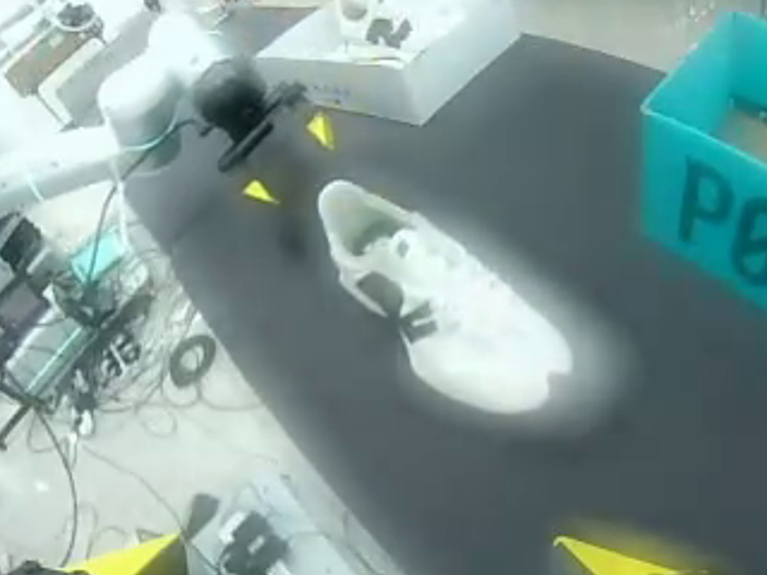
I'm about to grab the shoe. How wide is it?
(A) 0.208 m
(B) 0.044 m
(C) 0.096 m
(C)
